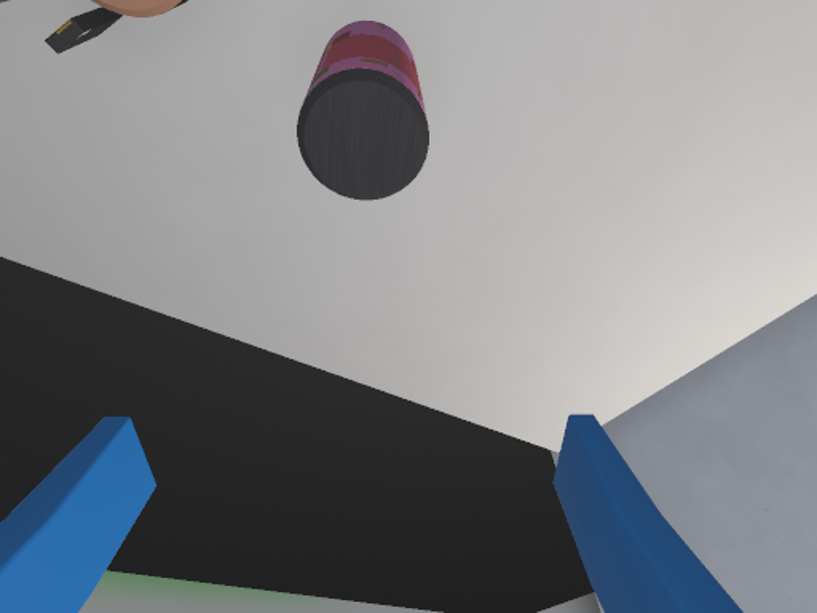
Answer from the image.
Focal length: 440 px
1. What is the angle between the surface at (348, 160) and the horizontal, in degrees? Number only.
0
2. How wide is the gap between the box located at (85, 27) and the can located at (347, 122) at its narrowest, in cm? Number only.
12.4
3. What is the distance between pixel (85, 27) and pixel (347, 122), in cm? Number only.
16.7
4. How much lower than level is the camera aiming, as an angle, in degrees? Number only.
47
